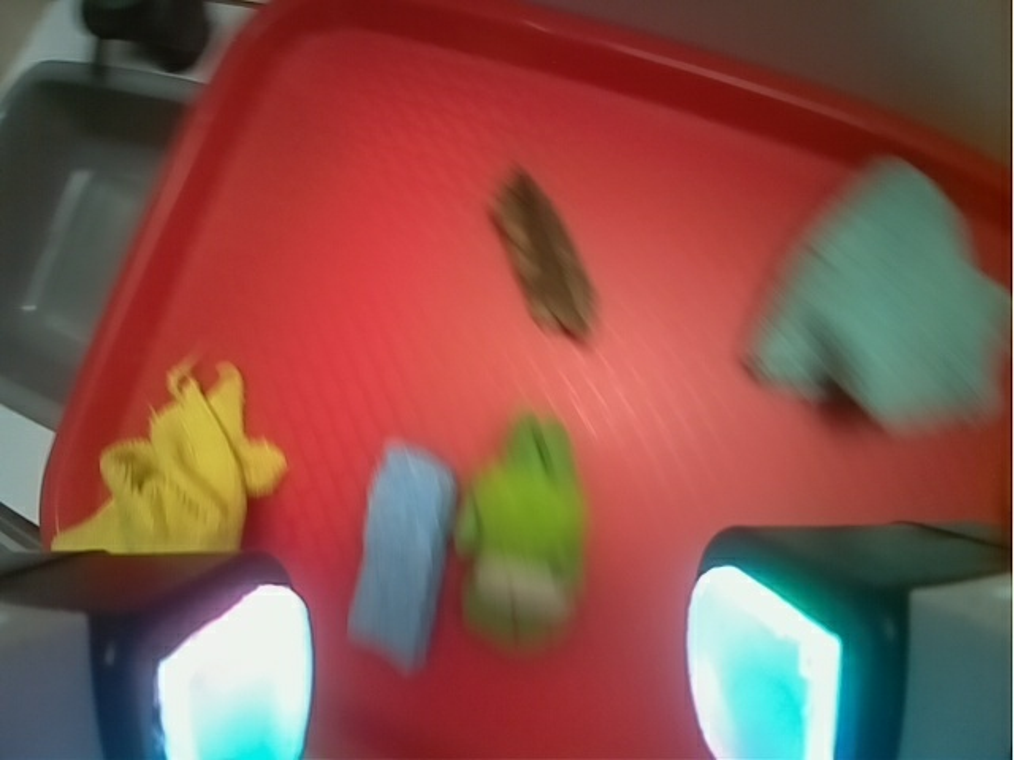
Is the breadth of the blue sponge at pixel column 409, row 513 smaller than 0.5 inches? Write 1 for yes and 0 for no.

0

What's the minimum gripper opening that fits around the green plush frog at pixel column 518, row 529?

1.7 inches

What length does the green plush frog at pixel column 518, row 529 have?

3.0 inches

